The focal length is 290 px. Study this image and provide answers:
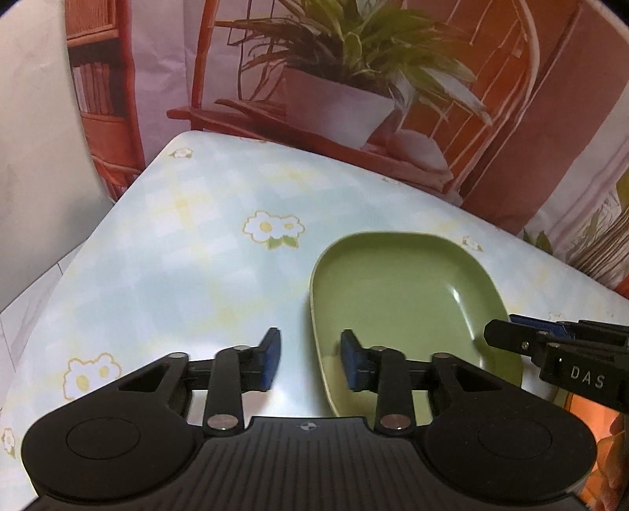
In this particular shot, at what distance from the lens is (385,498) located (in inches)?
1.47

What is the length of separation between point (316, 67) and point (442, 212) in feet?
0.74

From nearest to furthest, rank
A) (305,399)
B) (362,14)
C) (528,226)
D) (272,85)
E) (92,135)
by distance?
(305,399) → (362,14) → (272,85) → (528,226) → (92,135)

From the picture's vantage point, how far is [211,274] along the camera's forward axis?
0.637 ft

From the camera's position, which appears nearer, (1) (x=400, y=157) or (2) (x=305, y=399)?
(2) (x=305, y=399)

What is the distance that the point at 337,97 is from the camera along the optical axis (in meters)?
0.32

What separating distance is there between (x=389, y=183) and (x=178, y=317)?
0.25 meters

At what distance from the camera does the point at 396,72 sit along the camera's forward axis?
0.28m

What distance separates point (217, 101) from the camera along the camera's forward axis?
36.5 centimetres

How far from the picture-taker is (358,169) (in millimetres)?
310

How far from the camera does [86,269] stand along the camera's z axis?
0.18m

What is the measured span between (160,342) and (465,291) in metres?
0.22

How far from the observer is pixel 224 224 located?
22.3cm

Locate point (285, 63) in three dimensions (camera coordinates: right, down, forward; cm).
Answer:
(-2.8, -24.8, 30.1)

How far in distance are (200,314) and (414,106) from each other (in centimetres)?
32.4

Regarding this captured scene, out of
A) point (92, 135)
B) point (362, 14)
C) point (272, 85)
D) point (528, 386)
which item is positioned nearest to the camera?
point (528, 386)

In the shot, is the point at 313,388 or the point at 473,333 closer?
the point at 313,388

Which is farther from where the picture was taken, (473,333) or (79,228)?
(79,228)

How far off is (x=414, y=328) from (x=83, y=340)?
223 millimetres

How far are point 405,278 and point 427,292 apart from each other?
2.0 centimetres

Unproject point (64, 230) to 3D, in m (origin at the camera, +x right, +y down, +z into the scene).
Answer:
(-0.750, -0.104, 0.663)

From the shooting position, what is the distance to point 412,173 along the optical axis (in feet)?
1.24

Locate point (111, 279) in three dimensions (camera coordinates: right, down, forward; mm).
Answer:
(-141, 11, 176)
